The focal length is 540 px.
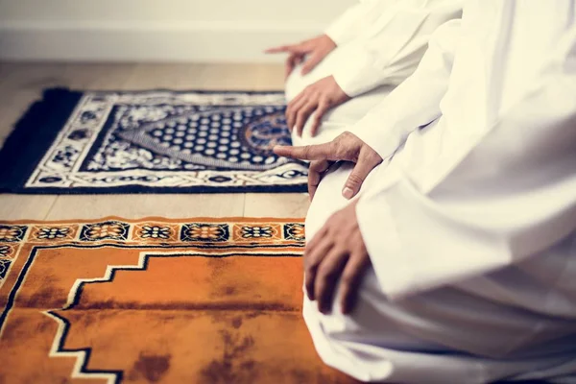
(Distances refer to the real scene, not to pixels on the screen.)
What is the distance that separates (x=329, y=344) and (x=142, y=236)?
51 cm

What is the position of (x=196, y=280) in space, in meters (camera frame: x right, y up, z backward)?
(-0.17, -0.16, -0.99)

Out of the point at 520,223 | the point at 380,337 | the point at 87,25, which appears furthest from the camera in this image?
the point at 87,25

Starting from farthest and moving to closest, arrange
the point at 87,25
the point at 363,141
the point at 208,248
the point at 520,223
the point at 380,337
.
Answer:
the point at 87,25
the point at 208,248
the point at 363,141
the point at 380,337
the point at 520,223

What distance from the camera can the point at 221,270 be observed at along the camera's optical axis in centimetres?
102

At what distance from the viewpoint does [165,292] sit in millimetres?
963

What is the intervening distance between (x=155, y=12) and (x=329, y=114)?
1320 mm

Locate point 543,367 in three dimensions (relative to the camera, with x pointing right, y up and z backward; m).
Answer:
(0.36, -0.25, -0.76)

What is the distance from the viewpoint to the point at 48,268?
1.02 metres

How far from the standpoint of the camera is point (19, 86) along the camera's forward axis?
1911mm

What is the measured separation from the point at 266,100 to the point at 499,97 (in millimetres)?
1244

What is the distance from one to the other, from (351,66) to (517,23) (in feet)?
1.61

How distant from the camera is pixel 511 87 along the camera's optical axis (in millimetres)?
665

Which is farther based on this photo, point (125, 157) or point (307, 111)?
point (125, 157)

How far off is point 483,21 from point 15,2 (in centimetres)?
203

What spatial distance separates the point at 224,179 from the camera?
1367 mm

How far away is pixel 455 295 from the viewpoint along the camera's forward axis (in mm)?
687

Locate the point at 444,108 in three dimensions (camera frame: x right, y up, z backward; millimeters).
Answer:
(219, 116, -751)

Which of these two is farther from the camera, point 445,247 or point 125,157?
point 125,157

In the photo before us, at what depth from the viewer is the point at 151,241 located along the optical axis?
3.63ft

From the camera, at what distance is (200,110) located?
174 centimetres

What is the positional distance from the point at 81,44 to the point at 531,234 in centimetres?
205

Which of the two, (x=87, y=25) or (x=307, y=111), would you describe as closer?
(x=307, y=111)
